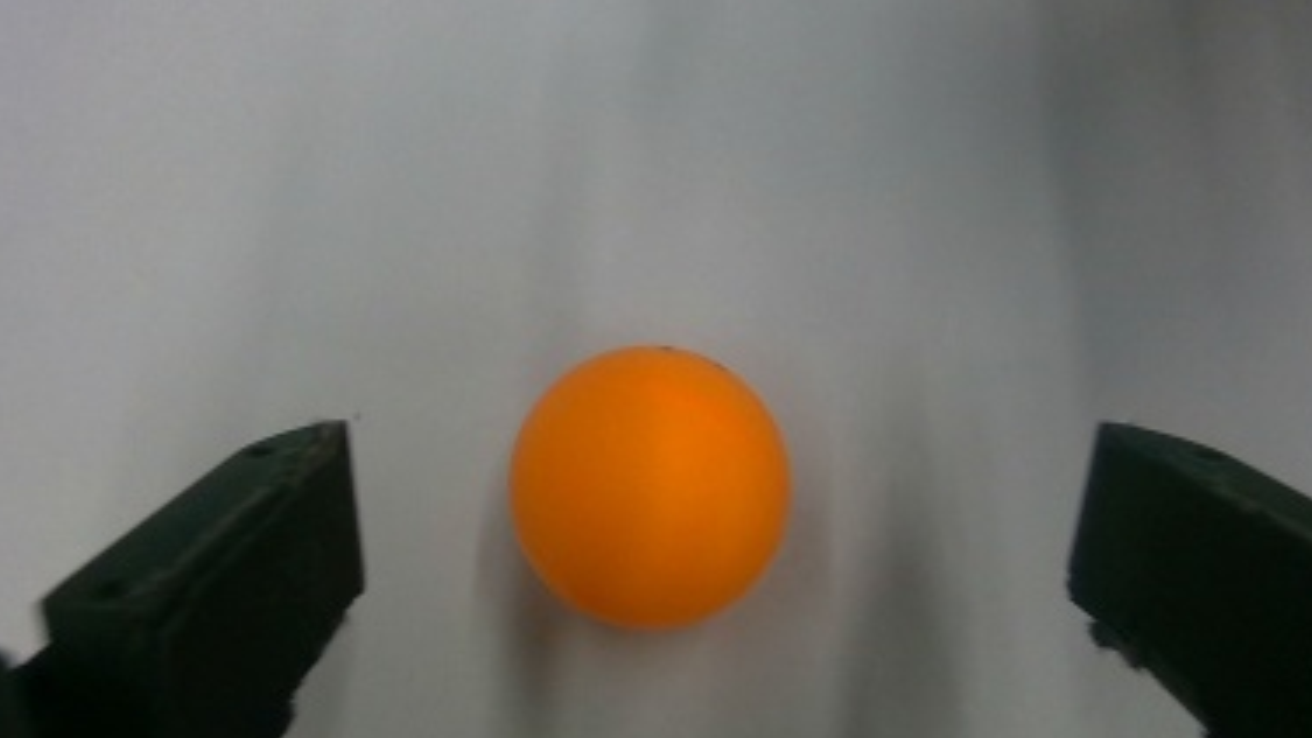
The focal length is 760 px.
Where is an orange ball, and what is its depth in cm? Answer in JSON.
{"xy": [652, 487], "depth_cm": 9.6}
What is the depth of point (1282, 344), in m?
0.132
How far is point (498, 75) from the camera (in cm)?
16.1
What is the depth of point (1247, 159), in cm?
14.2
